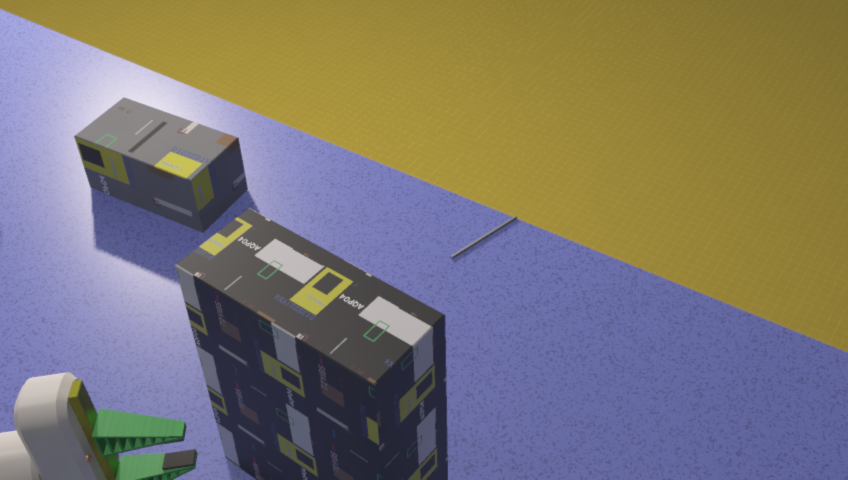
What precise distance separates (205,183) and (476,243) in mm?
251

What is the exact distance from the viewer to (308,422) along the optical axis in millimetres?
671

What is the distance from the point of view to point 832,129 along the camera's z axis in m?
2.404

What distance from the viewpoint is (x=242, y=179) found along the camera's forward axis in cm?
101.4

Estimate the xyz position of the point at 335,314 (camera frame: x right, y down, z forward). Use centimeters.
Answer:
(-5.2, 4.4, 62.7)

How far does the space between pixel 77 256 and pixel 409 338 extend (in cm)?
47.1

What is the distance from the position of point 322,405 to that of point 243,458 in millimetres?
164

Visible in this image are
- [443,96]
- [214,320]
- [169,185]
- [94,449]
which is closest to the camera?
[94,449]

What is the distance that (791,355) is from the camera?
2.828 ft

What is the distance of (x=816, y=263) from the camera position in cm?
209.8

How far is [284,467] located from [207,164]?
1.077 feet

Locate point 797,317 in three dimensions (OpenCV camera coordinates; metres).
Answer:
(0.700, 0.145, 1.996)

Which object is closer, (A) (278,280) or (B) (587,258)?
(A) (278,280)

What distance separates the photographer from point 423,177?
91.28 inches

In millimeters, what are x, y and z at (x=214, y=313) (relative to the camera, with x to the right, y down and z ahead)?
(-131, 46, 665)

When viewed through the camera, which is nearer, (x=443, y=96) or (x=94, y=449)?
(x=94, y=449)

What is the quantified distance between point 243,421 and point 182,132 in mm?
354

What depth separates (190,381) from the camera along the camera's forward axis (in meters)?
0.858

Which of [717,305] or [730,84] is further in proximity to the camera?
[730,84]

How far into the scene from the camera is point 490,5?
9.268 feet

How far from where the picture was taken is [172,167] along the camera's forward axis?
0.955 metres

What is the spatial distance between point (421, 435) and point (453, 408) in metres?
0.163

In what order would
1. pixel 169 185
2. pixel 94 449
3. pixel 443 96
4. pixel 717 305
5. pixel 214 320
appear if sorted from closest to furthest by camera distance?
1. pixel 94 449
2. pixel 214 320
3. pixel 717 305
4. pixel 169 185
5. pixel 443 96
